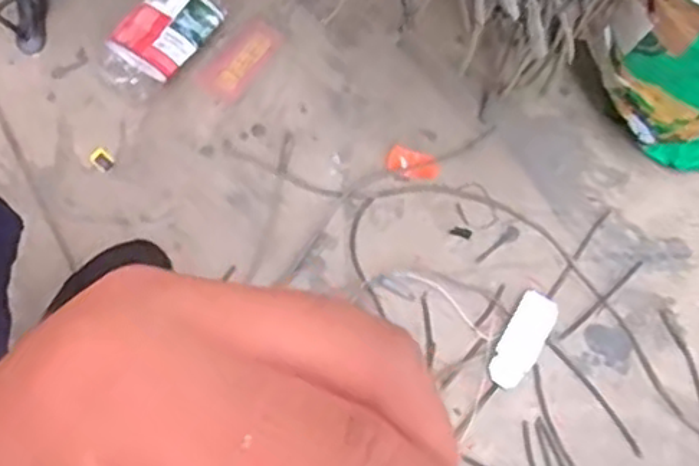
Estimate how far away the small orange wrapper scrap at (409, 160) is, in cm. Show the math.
Opposite edges: (386, 155), (439, 173)
Actual span ≈ 5.3 cm
Span in the image = √((439 - 386)² + (173 - 155)²) = 56 px
Focal length ≈ 830 px
Distance = focal length · actual span / span in the image = 830 · 5.3 / 56 = 78.6 cm
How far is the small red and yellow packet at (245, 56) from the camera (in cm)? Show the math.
Opposite edges: (270, 26), (212, 94)
Actual span ≈ 8.9 cm
Span in the image = √((270 - 212)² + (94 - 26)²) = 89 px
Distance = focal length · actual span / span in the image = 830 · 8.9 / 89 = 83.0 cm
